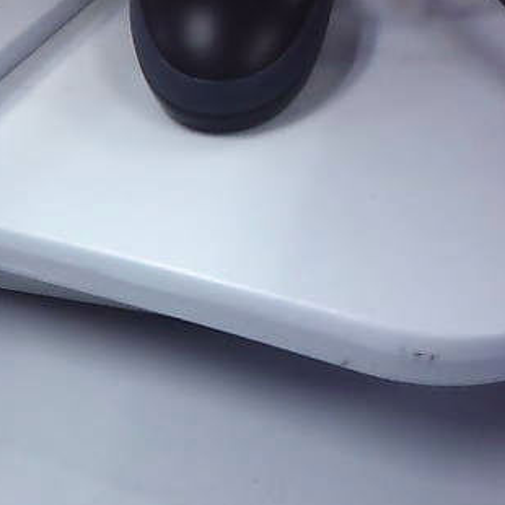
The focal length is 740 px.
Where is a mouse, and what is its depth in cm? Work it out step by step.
Position in the image: (232, 43)
Edge pixels: (136, 52), (320, 52)
Size in the image = 320 − 136 = 184 px
True size ≈ 5.3 cm
Depth = focal length × true size / size in the image = 740 × 5.3 / 184 = 21.3 cm
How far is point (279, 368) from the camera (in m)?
0.220
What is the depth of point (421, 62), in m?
0.223
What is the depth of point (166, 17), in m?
0.205
